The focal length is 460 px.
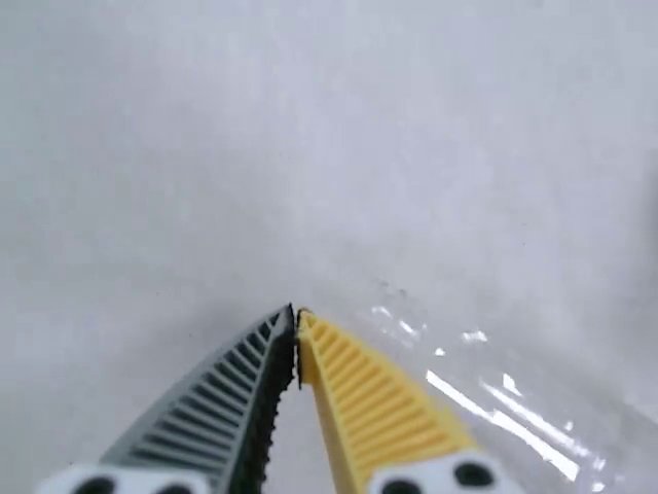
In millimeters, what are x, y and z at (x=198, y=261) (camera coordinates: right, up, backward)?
(-39, -4, -138)

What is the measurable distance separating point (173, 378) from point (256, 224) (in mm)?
52

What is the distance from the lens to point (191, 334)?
139 mm

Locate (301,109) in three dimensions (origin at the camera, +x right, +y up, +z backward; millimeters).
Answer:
(-9, 41, -138)

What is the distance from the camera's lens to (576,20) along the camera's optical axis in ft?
0.460

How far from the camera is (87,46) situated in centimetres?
13.4

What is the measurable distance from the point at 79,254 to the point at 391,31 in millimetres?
113

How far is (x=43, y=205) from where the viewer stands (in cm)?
13.6

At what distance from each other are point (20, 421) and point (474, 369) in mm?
137

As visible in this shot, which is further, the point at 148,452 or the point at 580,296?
the point at 580,296

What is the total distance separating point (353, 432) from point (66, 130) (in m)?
0.116

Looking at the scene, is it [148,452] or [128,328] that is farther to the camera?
[128,328]

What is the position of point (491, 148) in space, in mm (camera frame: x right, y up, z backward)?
(49, 30, -141)

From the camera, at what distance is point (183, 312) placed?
0.139 meters

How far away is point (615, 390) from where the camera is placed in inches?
5.73

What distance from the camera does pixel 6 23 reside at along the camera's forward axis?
0.133 metres

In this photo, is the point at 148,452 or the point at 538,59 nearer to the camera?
the point at 148,452

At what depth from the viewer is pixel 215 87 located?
0.136 m

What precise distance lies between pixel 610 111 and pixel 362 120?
2.98 inches

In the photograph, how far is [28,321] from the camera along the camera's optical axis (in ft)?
0.447
